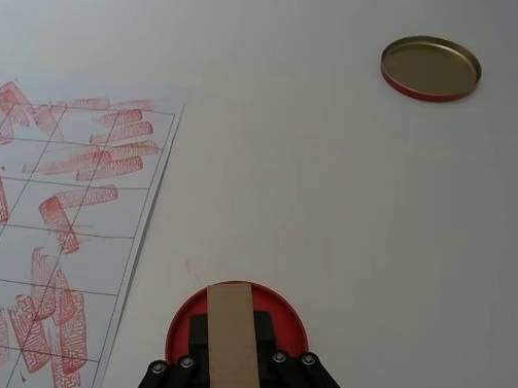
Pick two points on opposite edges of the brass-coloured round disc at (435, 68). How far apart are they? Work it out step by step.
Actual size ≈ 6.9 cm
Opposite edges: (381, 68), (481, 68)
Size in pixels = 481 - 381 = 100 px
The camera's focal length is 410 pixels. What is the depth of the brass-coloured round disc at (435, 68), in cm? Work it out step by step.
Depth = focal length * actual size / size in pixels = 410 * 6.9 / 100 = 28.3 cm
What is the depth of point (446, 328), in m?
0.19
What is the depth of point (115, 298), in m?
0.21
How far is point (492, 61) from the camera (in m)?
0.29
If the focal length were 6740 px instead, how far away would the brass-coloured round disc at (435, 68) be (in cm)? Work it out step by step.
Depth = focal length * actual size / size in pixels = 6740 * 6.9 / 100 = 465.1 cm
